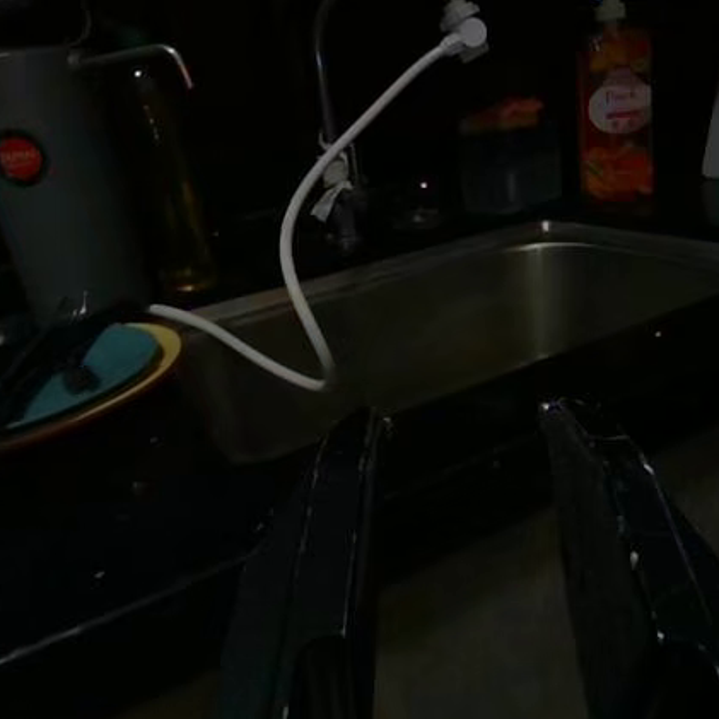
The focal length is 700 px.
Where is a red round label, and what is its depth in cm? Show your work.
Pixel: (19, 154)
Edge pixels: (20, 134), (20, 183)
Span in the image = 183 − 134 = 49 px
True span ≈ 4.0 cm
Depth = focal length × true span ÷ span in the image = 700 × 4.0 ÷ 49 = 57.1 cm
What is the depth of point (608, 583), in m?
0.077
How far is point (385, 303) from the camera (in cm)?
79.2
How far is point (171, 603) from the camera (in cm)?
26.2
